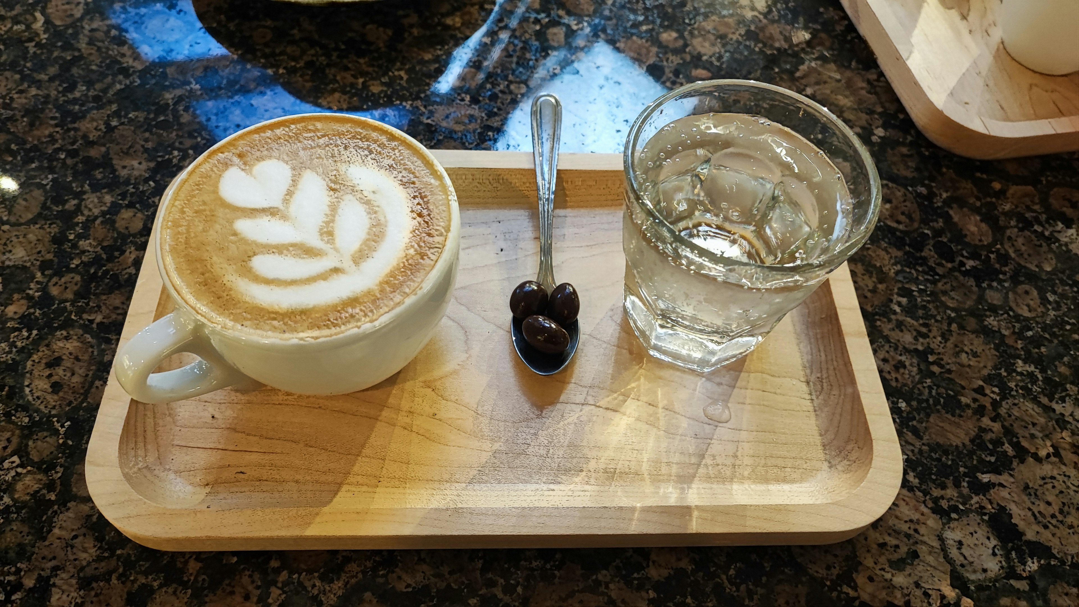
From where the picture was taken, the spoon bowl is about 289 millimeters away.
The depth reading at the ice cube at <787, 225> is 304 millimeters.
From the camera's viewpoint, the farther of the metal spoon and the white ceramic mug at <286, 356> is the metal spoon.
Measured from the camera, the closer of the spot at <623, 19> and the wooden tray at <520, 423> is the wooden tray at <520, 423>.
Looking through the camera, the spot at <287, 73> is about 401 millimeters away.
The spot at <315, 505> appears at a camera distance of 259 millimeters.
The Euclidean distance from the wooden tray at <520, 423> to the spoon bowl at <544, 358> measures 26 millimeters.
